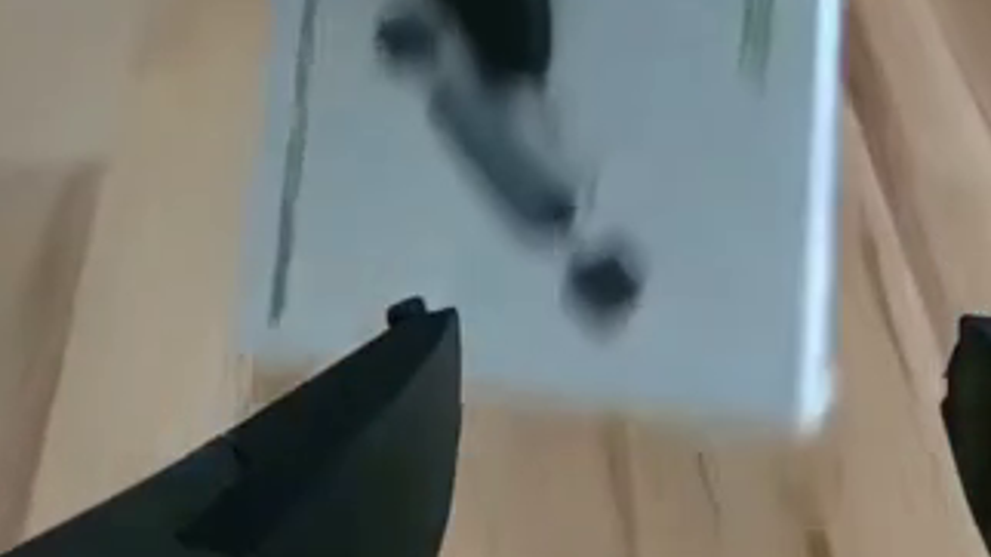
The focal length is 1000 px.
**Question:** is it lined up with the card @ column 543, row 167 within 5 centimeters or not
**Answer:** Yes.

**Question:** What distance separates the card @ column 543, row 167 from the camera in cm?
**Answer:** 16.9 centimeters.

